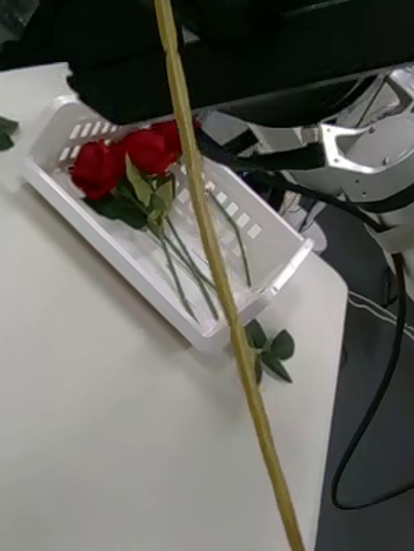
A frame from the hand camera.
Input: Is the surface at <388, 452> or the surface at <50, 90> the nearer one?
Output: surface at <50, 90>
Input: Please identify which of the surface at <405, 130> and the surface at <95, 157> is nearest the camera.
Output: surface at <405, 130>
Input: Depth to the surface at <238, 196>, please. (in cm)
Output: 86.1
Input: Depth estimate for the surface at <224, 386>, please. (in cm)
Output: 67.8
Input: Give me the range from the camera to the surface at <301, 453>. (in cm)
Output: 68.1
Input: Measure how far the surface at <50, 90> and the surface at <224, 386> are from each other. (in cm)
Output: 60.4
